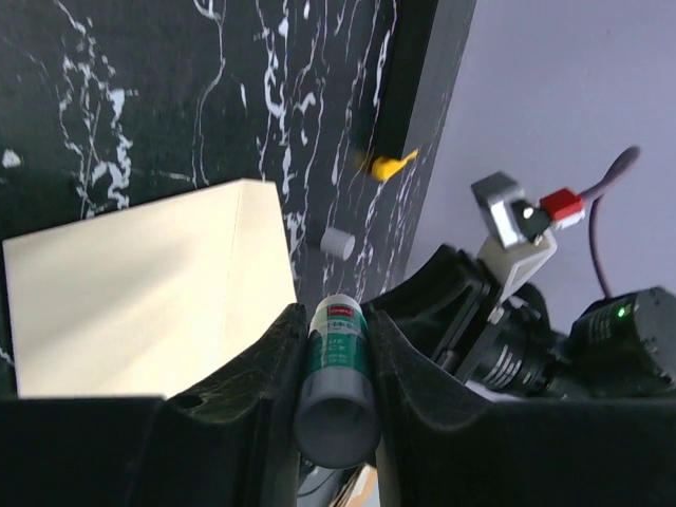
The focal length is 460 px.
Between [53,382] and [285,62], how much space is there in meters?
0.171

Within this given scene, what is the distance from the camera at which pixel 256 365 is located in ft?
0.302

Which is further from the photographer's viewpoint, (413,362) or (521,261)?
(521,261)

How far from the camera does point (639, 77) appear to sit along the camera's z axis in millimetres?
540

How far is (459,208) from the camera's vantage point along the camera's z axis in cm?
70.4

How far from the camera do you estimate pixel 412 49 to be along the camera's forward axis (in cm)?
34.4

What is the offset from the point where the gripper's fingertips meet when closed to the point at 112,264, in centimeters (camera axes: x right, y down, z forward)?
(-8.2, -1.5, 1.7)

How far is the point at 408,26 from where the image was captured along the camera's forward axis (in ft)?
1.107

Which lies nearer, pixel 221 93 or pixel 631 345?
pixel 221 93

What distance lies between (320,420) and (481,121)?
611mm

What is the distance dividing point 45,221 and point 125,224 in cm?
3.0

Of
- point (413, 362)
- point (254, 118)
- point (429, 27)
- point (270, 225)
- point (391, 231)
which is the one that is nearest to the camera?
point (413, 362)

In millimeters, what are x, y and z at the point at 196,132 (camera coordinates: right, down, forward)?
(-56, -49, 184)

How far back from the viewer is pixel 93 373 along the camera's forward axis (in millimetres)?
176

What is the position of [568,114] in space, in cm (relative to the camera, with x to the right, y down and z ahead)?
(30.1, -18.1, 58.7)

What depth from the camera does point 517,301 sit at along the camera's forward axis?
0.317 m

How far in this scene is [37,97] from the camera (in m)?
0.122

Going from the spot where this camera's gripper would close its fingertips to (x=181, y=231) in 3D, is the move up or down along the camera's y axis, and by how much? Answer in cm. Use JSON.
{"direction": "up", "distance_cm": 2.8}

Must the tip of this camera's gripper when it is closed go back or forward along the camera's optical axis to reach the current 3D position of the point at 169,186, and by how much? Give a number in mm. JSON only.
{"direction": "forward", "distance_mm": 31}

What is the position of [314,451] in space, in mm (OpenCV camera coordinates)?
(-5, 46, 105)

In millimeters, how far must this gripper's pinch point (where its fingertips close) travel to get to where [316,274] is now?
220

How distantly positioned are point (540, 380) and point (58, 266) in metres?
0.284

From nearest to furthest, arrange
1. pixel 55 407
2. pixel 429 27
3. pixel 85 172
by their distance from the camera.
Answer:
pixel 55 407 → pixel 85 172 → pixel 429 27

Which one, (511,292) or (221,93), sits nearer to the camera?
(221,93)

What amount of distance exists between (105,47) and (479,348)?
0.807ft

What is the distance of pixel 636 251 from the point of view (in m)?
0.627

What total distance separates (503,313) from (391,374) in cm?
20.8
